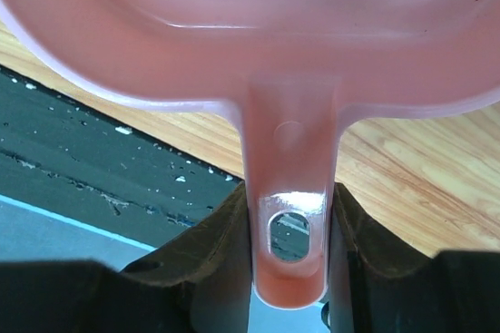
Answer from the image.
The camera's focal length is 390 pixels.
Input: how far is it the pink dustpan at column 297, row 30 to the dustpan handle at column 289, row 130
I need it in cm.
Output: 3.3 cm
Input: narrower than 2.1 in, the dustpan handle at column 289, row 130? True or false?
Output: true
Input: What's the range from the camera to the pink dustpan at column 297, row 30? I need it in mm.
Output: 119 mm
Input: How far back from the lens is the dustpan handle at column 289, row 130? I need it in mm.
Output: 109 mm
